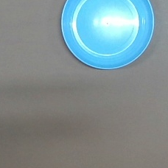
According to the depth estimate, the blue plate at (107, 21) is 62 cm from the camera.
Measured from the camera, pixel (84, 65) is 64 cm away.
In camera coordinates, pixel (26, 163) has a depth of 68 cm.
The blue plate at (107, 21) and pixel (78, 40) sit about 8 cm from each other.
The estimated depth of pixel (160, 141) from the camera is 66 cm.
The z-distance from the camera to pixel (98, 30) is 63 cm.
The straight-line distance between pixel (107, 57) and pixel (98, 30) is 6 cm.
